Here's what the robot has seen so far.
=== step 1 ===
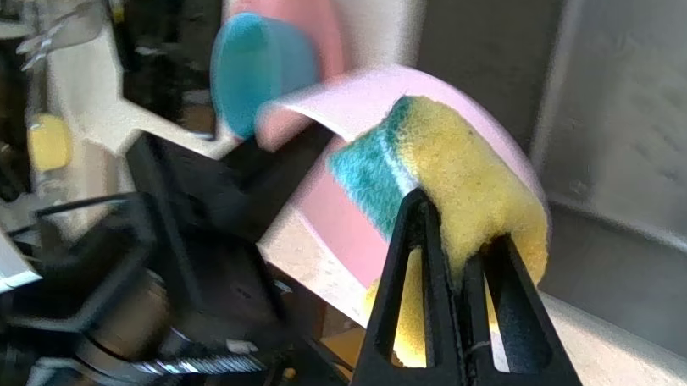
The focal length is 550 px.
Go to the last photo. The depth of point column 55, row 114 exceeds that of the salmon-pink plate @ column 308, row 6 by 65.5 cm.
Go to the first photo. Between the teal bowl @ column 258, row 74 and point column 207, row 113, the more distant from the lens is point column 207, row 113.
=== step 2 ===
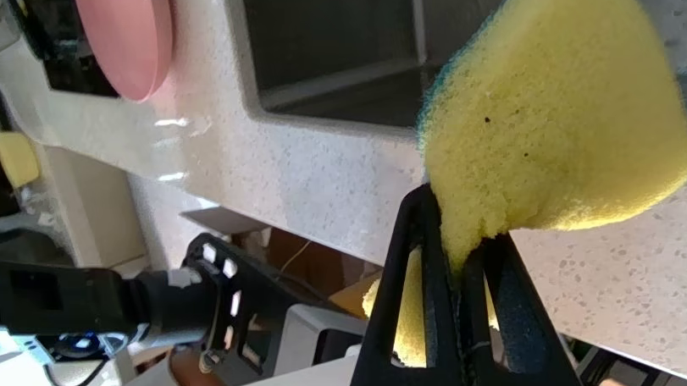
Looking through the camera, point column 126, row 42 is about 59.6 cm away.
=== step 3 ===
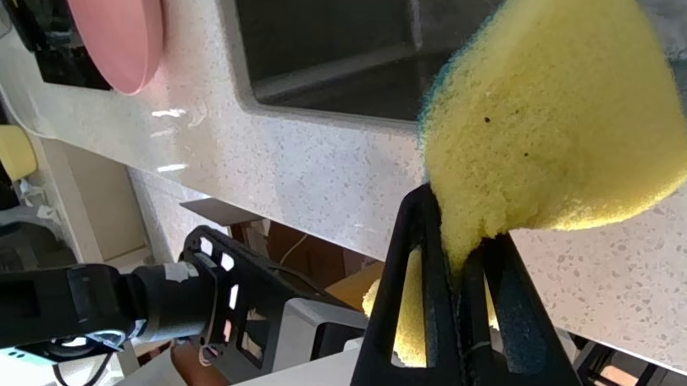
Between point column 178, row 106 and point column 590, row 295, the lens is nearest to point column 590, row 295.
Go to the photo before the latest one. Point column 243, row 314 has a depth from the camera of 62.5 cm.
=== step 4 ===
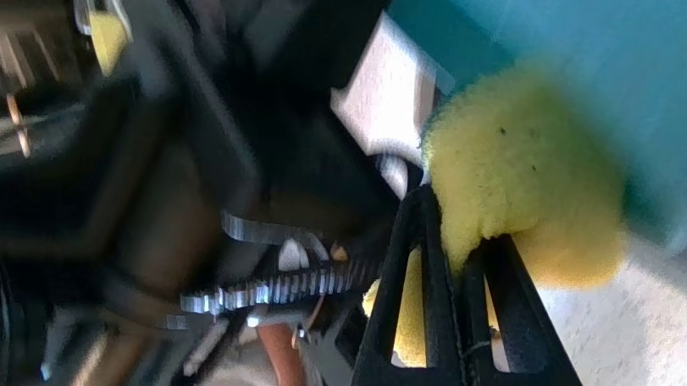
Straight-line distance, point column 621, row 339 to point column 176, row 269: 24.6 cm.
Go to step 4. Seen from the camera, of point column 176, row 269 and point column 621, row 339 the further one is point column 621, row 339.
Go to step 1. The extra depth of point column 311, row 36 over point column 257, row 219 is 23.8 cm.
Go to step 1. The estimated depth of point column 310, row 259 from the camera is 55.0 cm.
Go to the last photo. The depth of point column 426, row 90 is 39.6 cm.
